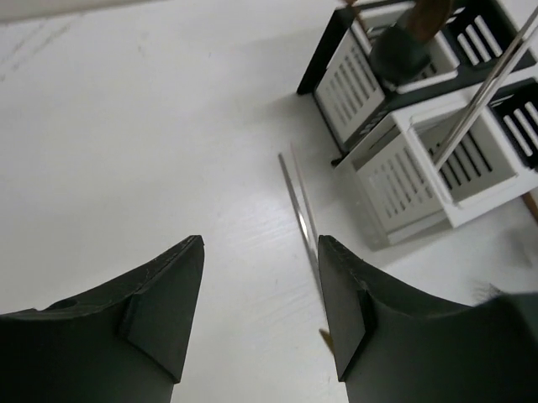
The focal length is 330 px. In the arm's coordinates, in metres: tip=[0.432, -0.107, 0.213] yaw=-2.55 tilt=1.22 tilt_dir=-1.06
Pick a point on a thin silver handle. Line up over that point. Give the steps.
Thin silver handle: at (514, 54)
Where the gripper would land: (227, 282)
Offset right in the image: about 0.214 m
Offset up in the image: about 0.167 m
Image right, in the arm's axes = (cos(yaw), sin(yaw)) = (cos(-2.55), sin(-2.55)) = (-0.830, -0.558)
Image up, in the arm's axes = (-sin(yaw), cos(yaw)) = (0.558, -0.830)
Move = offset right * image right + offset up * image up = 0.214 * (-0.830, -0.558) + 0.167 * (0.558, -0.830) = (-0.084, -0.258) m
New position = tip + move = (0.432, -0.107) + (-0.084, -0.258) = (0.348, -0.365) m
Distance to move = sqrt((-0.084)^2 + (-0.258)^2) = 0.271 m
Lined up before the move (within 0.02 m)? 0.271 >= 0.02, so no
